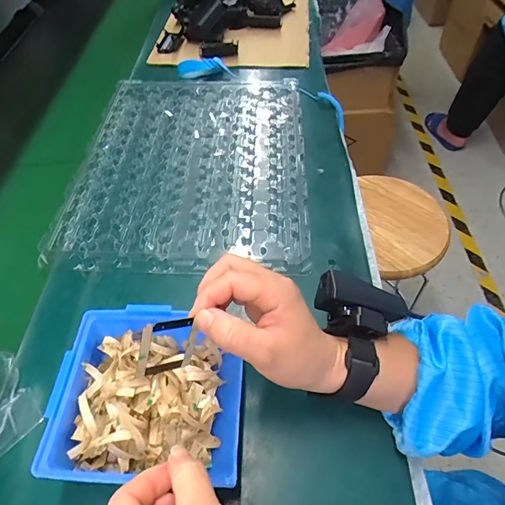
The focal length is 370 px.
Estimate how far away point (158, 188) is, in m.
0.499
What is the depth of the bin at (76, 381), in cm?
29.4
